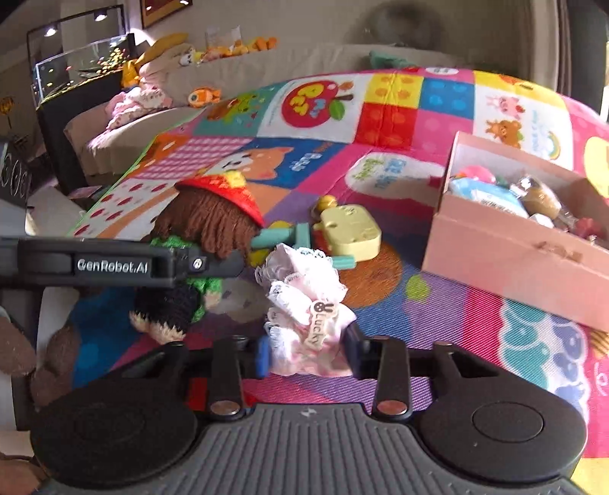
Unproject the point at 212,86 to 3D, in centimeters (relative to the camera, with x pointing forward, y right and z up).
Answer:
(137.4, -56.7, 100.2)

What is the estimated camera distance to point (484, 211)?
0.520 feet

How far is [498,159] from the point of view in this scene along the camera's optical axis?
27.9 centimetres

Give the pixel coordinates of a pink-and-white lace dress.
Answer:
(308, 305)

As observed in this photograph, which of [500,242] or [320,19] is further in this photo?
[320,19]

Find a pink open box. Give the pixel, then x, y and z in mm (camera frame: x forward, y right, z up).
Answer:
(525, 244), at (150, 146, 9)

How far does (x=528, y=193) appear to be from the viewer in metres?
0.211

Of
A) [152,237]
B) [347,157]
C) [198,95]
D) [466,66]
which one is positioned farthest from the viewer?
[198,95]

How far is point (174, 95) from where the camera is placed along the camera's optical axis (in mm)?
1526

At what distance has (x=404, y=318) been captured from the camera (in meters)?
0.179

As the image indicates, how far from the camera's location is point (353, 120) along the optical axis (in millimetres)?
459

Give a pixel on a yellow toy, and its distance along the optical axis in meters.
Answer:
(350, 232), 0.208 meters

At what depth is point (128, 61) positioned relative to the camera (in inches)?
60.32

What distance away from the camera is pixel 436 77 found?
1.387ft

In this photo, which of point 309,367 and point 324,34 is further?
point 324,34

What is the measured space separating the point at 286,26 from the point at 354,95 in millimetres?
1208

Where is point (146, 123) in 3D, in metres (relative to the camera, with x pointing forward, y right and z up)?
(1.220, -0.874, 0.719)

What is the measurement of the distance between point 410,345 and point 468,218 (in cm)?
9.2

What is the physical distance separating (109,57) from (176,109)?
125.4 cm

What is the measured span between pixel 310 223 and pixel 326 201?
27 millimetres
